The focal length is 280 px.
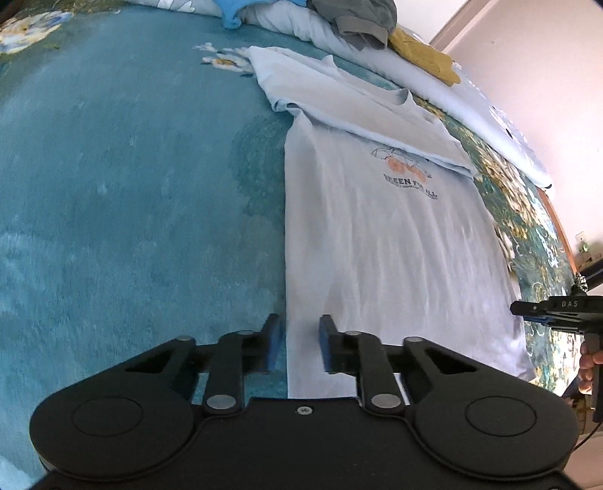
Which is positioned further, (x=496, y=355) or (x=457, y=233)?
(x=457, y=233)

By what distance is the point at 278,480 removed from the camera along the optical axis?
38 millimetres

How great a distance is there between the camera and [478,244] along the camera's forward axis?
31.2 centimetres

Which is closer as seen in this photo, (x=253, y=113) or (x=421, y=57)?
(x=253, y=113)

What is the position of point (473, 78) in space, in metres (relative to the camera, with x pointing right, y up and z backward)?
(1.770, 1.839, -2.173)

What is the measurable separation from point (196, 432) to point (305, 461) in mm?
24

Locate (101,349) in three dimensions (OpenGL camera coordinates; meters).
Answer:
(-0.107, -0.051, -0.112)

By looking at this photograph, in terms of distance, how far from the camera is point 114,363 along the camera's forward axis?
11.3cm

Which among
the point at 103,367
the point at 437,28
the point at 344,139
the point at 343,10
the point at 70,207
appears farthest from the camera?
the point at 437,28

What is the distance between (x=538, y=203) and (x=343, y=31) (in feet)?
2.696

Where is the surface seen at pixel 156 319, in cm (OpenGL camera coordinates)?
(-8.2, -3.7, -13.5)

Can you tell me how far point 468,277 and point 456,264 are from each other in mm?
22

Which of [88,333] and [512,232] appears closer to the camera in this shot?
[88,333]

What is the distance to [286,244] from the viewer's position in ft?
0.625

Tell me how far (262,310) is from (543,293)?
528 mm

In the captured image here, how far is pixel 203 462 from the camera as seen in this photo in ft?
0.130

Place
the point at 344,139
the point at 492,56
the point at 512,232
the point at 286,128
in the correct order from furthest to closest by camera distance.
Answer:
the point at 492,56
the point at 512,232
the point at 344,139
the point at 286,128

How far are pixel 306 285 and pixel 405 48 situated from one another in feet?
1.977

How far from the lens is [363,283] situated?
20.1 cm

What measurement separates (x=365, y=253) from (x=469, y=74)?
326.8 cm

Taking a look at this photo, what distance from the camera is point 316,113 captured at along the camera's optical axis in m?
0.273

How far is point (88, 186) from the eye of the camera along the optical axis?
0.479 feet

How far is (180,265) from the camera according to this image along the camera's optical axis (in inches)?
6.12
